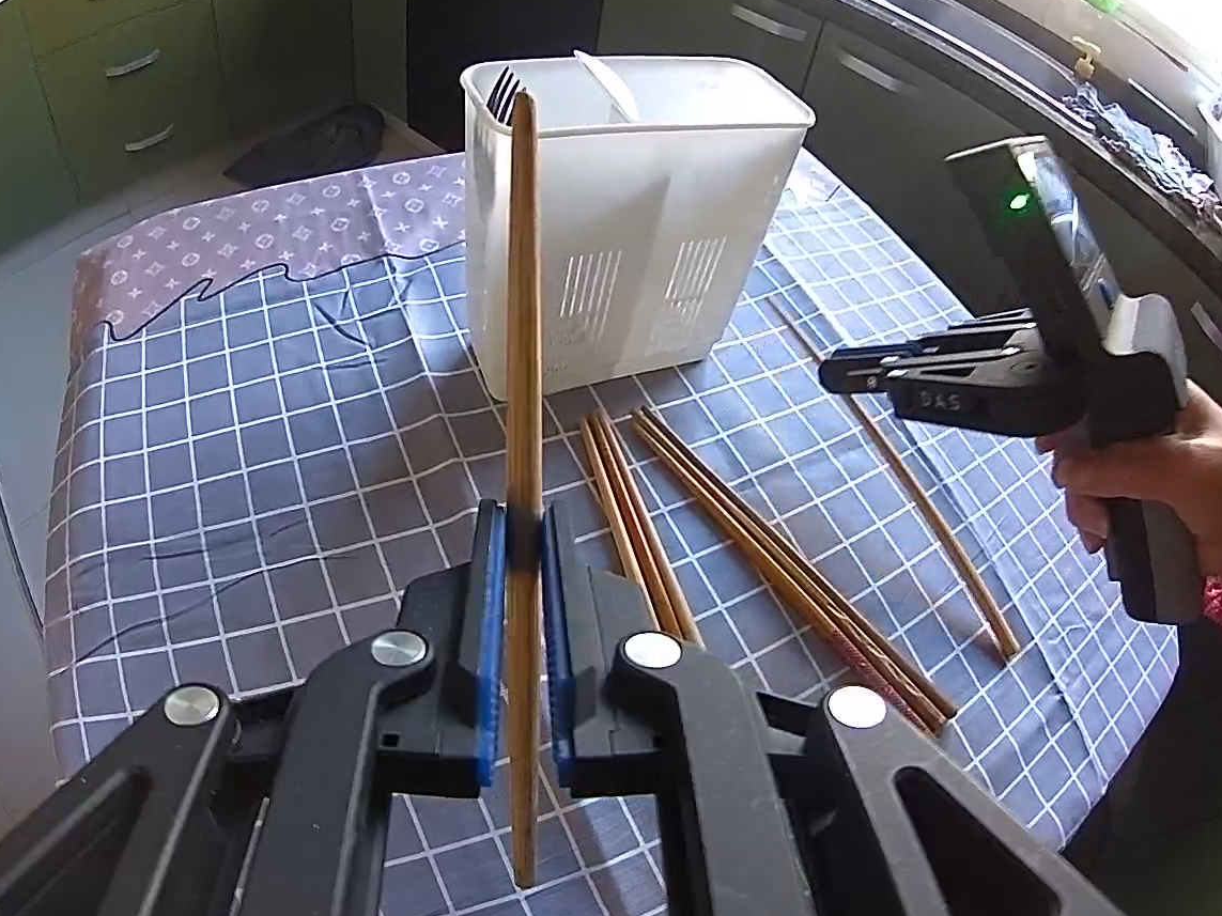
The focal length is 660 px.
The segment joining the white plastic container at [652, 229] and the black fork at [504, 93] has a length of 86 millimeters.
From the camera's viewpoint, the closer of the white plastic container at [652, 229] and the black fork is the black fork.
